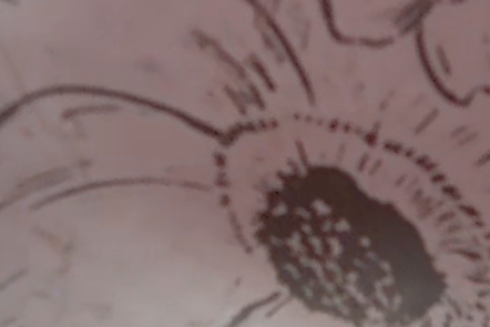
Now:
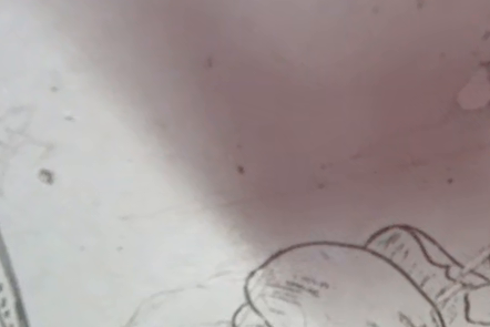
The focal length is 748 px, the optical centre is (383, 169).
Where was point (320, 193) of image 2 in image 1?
out of view
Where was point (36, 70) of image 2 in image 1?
out of view
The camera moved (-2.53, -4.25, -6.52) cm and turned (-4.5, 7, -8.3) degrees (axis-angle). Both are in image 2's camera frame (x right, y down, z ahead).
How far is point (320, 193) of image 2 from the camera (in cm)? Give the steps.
Match in image 1: out of view, so can't triangulate
Depth by eye: about 11.2 cm
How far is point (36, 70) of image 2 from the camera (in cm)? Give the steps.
Match in image 1: out of view, so can't triangulate
Depth by eye: about 9.5 cm
